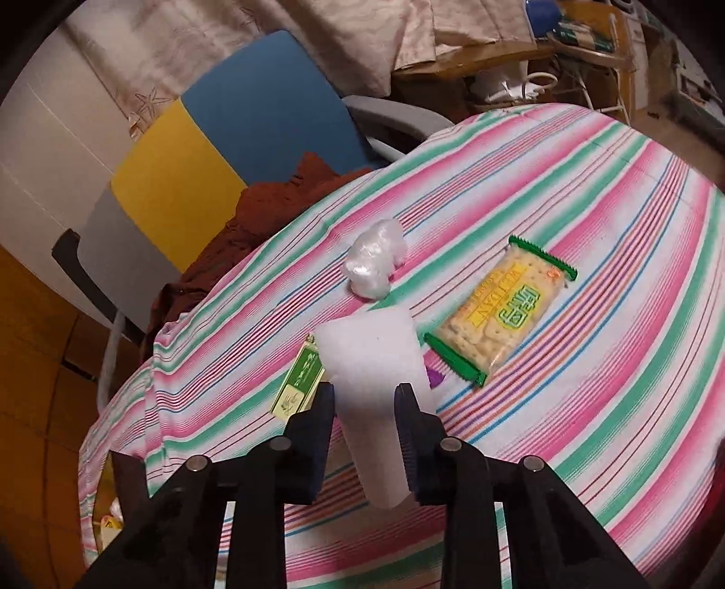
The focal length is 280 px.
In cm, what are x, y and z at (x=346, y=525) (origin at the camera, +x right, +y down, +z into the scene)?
(-1.0, 14.2, 15.2)

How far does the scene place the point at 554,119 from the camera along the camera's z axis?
0.247 meters

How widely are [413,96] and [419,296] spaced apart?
2.352 ft

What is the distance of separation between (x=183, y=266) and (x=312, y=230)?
2.418 ft

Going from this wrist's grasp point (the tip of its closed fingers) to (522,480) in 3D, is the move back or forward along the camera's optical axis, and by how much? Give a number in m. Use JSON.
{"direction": "back", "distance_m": 0.070}

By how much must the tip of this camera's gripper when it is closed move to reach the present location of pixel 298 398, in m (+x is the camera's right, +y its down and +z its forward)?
(-0.045, 0.020, 0.057)

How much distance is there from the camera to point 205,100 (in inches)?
20.72

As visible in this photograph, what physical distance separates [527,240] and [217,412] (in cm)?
33.9

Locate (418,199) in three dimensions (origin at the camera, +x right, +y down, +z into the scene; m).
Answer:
(0.060, -0.124, 0.273)

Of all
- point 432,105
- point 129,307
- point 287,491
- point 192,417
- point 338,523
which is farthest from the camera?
point 129,307

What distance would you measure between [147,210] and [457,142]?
2.936 feet

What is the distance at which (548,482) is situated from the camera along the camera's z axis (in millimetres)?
55

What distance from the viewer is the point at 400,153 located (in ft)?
2.376

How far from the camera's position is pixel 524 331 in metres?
0.153

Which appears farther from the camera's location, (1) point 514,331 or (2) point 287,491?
(1) point 514,331

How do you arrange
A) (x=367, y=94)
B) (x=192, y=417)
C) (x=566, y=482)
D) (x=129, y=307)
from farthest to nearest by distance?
(x=129, y=307) → (x=367, y=94) → (x=192, y=417) → (x=566, y=482)

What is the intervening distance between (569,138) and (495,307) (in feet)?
0.937

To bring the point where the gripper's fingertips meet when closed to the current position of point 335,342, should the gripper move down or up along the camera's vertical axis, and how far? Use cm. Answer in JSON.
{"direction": "up", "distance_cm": 2.5}

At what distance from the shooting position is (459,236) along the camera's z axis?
22.8cm

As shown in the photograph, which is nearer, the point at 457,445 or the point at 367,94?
the point at 457,445

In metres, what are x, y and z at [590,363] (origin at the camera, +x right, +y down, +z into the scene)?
(0.147, 0.029, 0.133)

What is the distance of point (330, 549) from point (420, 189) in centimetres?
34.0

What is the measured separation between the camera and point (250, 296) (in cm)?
32.2

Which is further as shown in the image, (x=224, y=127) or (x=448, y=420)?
(x=224, y=127)

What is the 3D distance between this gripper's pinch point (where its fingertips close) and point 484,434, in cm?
8.3

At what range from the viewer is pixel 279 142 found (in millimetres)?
660

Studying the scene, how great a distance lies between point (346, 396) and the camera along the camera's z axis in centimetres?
13.0
